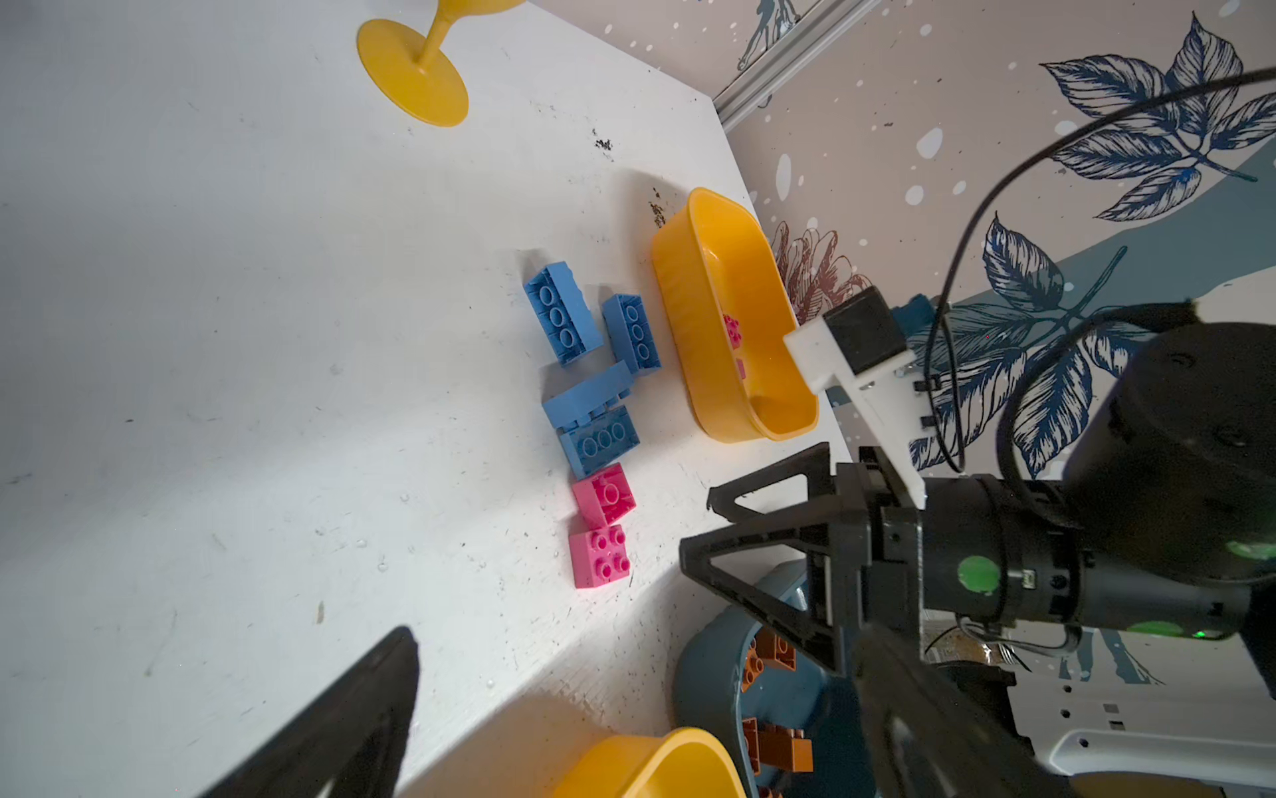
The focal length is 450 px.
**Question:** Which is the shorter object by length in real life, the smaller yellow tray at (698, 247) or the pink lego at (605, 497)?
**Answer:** The pink lego.

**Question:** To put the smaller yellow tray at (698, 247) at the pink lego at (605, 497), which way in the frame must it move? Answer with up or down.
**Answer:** Down.

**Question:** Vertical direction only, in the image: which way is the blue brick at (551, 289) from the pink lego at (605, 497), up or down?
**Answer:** Up.

